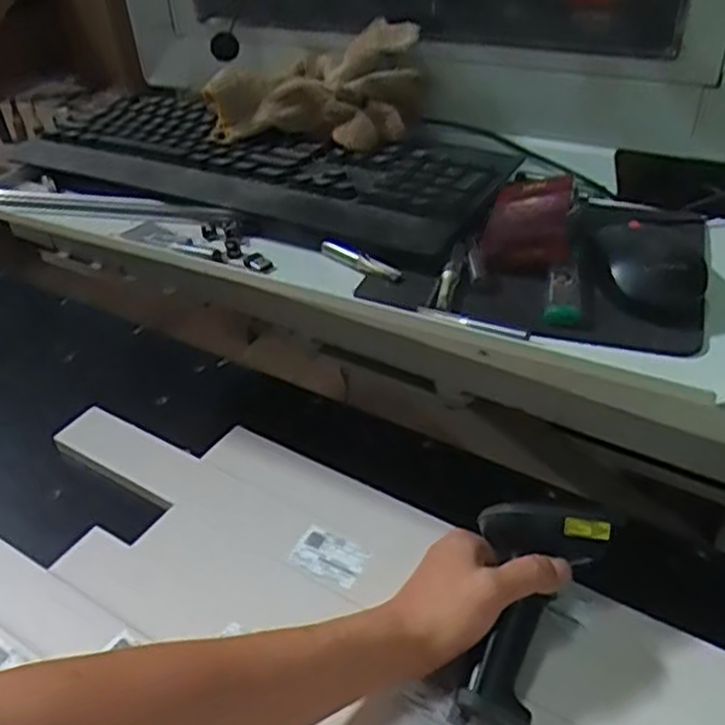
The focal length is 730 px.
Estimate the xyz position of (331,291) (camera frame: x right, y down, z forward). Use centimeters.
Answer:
(-2.1, -4.8, 49.4)

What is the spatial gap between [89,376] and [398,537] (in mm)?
428

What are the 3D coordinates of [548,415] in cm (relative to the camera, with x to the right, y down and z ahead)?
(24.0, 6.8, 94.3)

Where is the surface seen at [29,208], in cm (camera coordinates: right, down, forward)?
(-29.4, -13.6, 64.6)

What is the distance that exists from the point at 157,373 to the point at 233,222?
1.004ft

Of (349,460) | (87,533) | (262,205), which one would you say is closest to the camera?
(262,205)

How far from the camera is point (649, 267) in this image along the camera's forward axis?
1.407ft

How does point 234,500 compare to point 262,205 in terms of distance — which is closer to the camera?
point 262,205

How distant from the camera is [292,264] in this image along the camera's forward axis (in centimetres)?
52.0

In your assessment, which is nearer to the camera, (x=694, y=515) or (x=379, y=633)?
(x=379, y=633)

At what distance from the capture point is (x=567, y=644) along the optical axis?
50.9 centimetres

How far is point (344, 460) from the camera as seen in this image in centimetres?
73.2

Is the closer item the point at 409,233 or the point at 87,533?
the point at 409,233

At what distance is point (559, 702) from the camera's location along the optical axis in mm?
478

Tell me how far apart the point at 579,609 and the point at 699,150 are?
1.133ft

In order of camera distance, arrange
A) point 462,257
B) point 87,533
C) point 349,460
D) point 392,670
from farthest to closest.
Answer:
point 349,460
point 87,533
point 462,257
point 392,670

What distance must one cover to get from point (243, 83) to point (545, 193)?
0.256 metres

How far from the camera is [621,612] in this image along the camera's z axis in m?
0.524

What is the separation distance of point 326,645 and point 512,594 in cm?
12.2

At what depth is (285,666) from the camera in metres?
0.404

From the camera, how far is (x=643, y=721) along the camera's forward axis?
466 mm

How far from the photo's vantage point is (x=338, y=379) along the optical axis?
51.63 inches

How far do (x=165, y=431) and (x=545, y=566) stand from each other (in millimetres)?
425
